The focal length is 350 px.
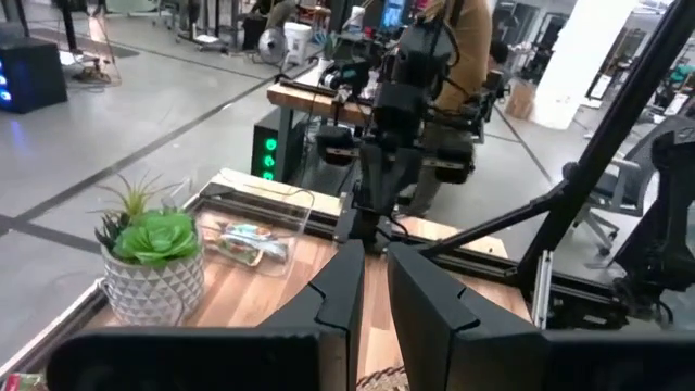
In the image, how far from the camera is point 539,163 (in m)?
4.052

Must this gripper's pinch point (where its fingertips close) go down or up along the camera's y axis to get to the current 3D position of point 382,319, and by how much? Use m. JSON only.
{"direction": "down", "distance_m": 0.197}

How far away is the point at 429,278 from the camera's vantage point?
0.078 m

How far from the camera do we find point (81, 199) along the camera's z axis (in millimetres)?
2142

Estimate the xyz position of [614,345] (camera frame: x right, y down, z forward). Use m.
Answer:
(0.027, 0.015, 0.035)

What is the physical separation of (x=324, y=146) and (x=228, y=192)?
47.7cm

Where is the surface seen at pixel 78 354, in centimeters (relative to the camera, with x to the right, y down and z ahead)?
(-2.7, 1.5, 3.4)

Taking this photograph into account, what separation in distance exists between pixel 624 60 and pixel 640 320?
539.9cm

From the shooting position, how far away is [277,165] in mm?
2098

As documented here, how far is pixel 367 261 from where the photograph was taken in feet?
2.486

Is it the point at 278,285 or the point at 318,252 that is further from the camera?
the point at 318,252

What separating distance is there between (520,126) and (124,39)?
19.743ft

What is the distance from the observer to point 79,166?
2416 mm

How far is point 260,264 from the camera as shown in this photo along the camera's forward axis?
671 mm

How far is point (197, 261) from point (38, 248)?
6.101 ft

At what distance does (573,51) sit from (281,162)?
439.8cm

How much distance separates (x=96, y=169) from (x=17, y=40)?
4.614 ft

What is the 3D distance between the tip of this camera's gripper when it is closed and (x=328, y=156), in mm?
364

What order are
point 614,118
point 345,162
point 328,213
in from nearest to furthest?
point 345,162 < point 614,118 < point 328,213

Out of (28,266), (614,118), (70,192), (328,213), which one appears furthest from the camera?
(70,192)

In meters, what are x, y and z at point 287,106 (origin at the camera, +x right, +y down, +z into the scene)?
(-0.321, -0.470, 1.810)

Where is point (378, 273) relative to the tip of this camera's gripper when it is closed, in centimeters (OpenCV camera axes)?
(4.9, 13.6, 62.0)

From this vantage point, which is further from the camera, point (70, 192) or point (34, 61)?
point (34, 61)

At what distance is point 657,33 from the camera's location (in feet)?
1.696

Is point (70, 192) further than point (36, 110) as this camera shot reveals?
No

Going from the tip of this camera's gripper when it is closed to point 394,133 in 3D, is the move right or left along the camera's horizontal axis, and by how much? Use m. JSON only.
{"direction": "right", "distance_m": 0.045}

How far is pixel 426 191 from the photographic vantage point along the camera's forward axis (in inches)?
86.27
